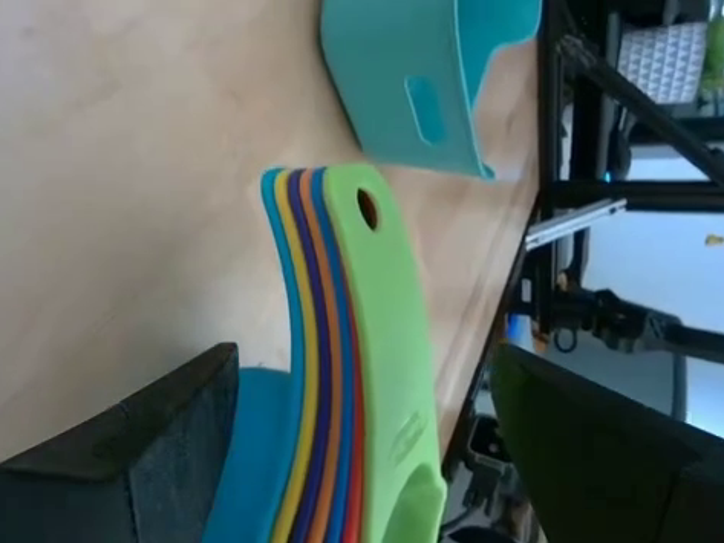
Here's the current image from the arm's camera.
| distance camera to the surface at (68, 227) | 11.3 cm |
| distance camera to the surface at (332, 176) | 11.0 cm |
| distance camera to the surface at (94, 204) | 11.8 cm |
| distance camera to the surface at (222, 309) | 16.6 cm |
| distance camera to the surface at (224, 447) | 9.1 cm |
